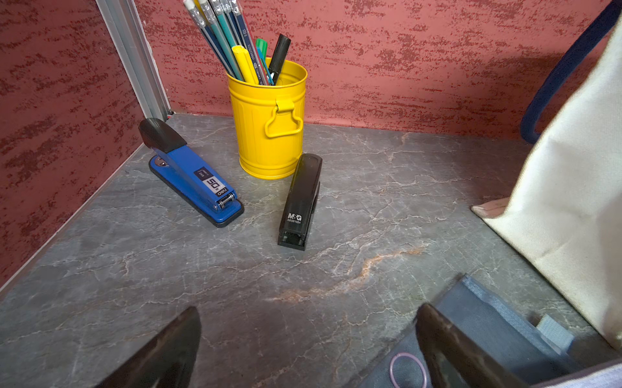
Q: What's the physical length of the blue stapler (cm)? Number only.
A: 15.0
